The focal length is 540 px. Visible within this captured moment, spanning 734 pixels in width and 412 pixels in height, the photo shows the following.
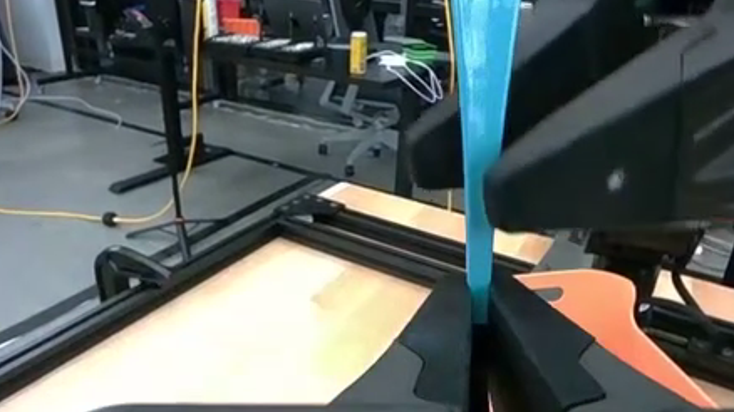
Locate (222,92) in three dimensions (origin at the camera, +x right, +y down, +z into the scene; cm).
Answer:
(-106.2, -84.2, 414.8)

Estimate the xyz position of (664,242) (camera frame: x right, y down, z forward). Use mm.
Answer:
(234, 29, 404)

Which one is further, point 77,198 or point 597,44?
point 77,198

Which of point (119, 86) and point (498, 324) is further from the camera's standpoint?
point (119, 86)

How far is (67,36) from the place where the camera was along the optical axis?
442.5 cm

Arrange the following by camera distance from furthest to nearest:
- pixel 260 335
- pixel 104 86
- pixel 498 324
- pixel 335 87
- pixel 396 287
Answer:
pixel 104 86 > pixel 335 87 > pixel 396 287 > pixel 260 335 > pixel 498 324

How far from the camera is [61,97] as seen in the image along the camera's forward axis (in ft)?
13.742

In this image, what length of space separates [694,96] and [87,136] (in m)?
3.849

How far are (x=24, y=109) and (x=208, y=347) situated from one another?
417.5cm

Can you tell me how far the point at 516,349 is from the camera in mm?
74

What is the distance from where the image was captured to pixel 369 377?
6.5 cm

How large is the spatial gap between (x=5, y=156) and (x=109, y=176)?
68.0cm

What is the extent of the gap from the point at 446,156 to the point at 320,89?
3.791 m

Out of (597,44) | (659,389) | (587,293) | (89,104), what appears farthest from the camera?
(89,104)

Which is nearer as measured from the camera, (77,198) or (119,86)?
(77,198)

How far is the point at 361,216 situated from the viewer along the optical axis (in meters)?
0.643

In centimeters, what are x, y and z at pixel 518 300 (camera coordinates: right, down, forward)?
(2.5, 1.6, 8.7)

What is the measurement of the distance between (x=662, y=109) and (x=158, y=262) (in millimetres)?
490

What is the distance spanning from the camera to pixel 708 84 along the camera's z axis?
8.8cm

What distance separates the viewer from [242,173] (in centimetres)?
301.1

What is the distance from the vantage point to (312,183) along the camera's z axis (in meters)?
2.888

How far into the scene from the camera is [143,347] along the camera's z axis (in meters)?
0.452

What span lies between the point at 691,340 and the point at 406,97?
5.619ft
